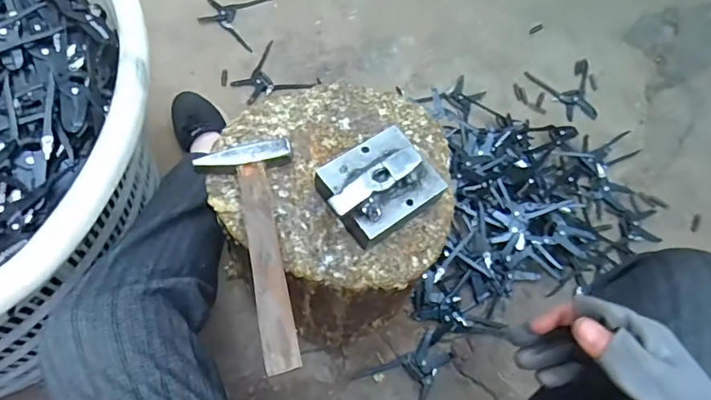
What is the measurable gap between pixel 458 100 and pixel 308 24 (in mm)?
337

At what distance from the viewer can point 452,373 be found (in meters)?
0.717

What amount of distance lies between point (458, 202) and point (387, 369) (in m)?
0.275

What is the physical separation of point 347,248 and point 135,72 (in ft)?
0.902

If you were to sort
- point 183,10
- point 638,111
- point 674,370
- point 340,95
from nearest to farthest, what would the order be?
point 674,370 < point 340,95 < point 638,111 < point 183,10

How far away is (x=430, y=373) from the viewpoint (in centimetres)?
70.9

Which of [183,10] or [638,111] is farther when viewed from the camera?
[183,10]

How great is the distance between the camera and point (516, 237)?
2.484 feet

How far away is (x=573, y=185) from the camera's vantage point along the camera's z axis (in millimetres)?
833

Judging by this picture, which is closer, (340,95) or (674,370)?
(674,370)

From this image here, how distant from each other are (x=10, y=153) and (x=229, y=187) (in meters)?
0.217

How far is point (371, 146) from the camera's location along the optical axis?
46.6cm

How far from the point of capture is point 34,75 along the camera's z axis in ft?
1.782

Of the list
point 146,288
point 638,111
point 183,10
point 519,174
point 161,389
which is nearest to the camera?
point 161,389

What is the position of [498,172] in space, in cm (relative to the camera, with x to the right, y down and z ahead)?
(23.2, -4.5, 80.4)

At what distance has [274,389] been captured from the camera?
69.6cm

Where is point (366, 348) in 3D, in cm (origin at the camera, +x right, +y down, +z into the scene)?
(1.6, 21.8, 72.6)

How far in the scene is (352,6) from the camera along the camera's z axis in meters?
1.015

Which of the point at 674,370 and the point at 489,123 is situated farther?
the point at 489,123

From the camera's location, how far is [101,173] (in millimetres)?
450

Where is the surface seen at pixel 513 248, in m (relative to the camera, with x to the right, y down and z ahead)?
(0.241, 0.074, 0.759)

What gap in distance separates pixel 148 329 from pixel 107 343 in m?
0.033

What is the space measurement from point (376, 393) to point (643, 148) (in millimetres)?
647
